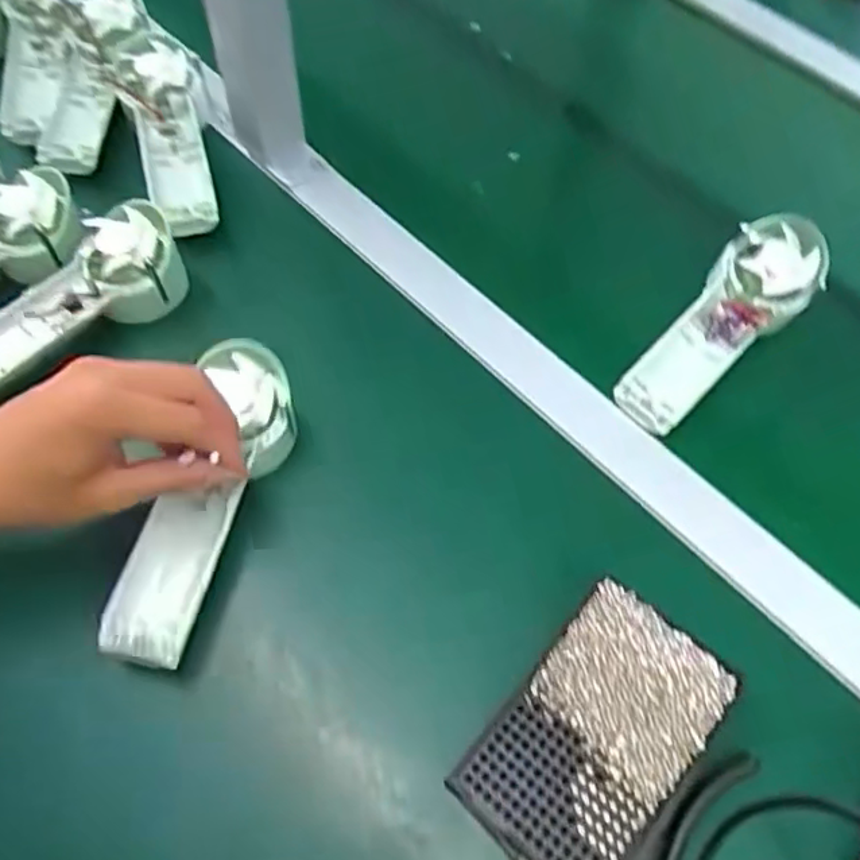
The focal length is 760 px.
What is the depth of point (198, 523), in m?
0.401
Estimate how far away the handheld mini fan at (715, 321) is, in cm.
50.4
